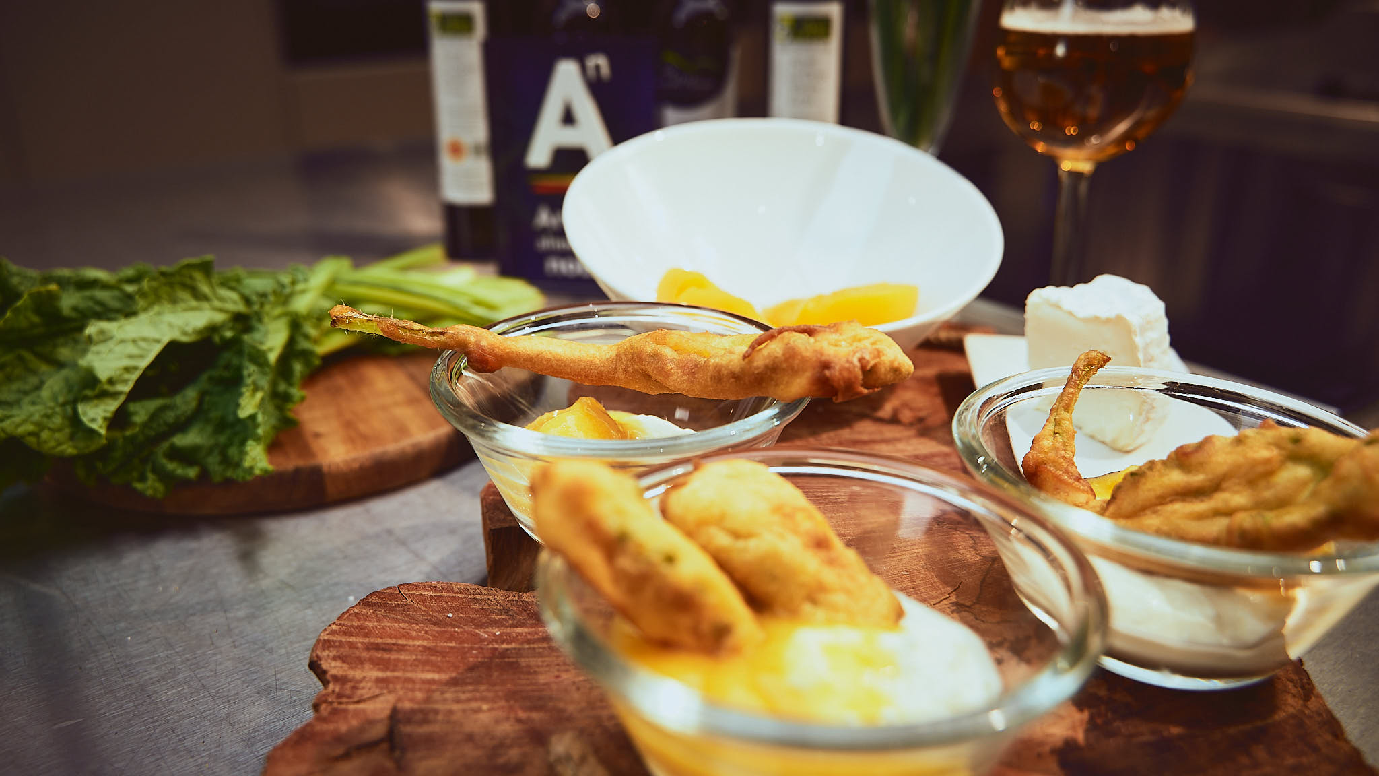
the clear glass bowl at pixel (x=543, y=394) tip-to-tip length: 11.0 centimeters
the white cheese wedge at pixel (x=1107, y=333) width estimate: 5.1 centimeters
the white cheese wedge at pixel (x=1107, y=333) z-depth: 38.2 centimeters
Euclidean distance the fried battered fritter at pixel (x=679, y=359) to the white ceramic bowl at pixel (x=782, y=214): 18.8 centimeters
